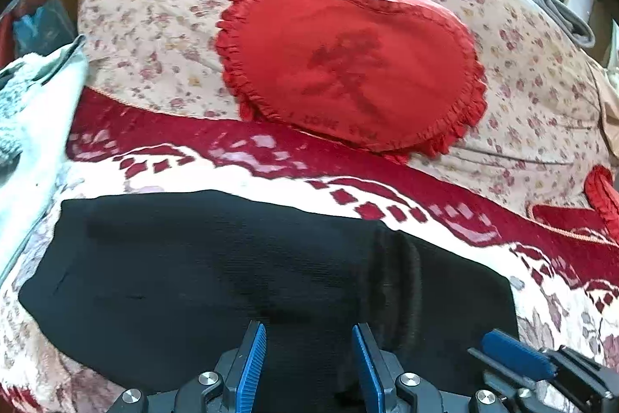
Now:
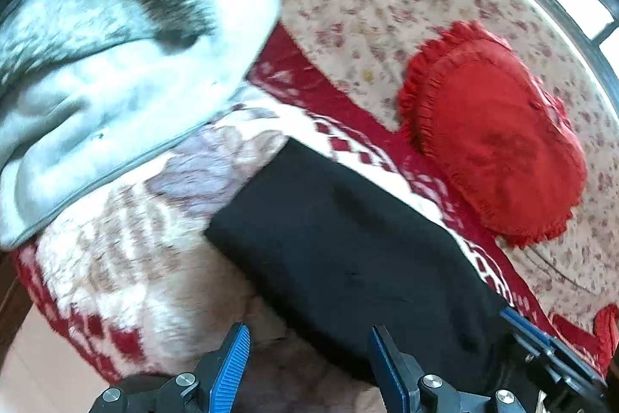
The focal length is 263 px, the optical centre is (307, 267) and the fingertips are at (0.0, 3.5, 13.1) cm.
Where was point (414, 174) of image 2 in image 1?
[224, 148]
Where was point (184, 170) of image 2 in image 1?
[27, 263]
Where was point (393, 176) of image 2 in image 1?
[192, 165]
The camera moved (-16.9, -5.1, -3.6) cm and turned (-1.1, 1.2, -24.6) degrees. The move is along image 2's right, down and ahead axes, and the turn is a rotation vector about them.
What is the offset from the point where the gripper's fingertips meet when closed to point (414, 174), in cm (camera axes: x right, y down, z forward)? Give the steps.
Same point in image 1: (224, 148)
Lens distortion: too large to triangulate
Depth by eye ≈ 29.7 cm
Right of the camera ≈ 13.4 cm
Down from the camera ≈ -11.7 cm
Offset = (right, down, depth) - fingertips = (13.4, -11.7, 29.7) - (0.0, 3.5, 13.1) = (13.4, -15.2, 16.6) cm
Between the fingers? no
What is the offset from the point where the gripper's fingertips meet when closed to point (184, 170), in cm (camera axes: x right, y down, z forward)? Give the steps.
Same point in image 1: (27, 263)
Lens distortion: too large to triangulate
Depth by eye ≈ 17.8 cm
Right of the camera ≈ -9.5 cm
Down from the camera ≈ -7.5 cm
Offset = (right, down, depth) - fingertips = (-9.5, -7.5, 17.8) - (0.0, 3.5, 13.1) = (-9.5, -11.0, 4.7) cm
Between the fingers? no
